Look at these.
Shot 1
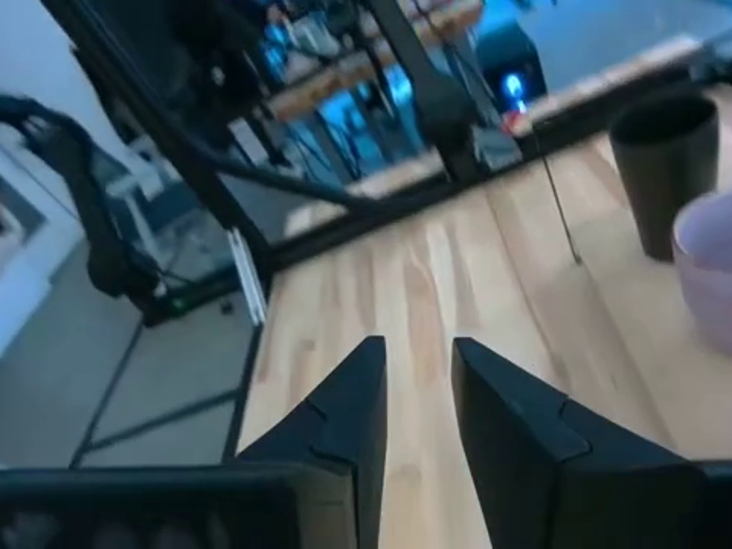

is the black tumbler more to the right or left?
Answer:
Right
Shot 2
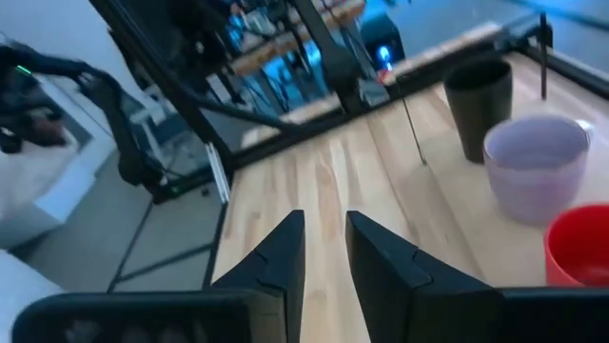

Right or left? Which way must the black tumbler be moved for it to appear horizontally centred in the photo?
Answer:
Left
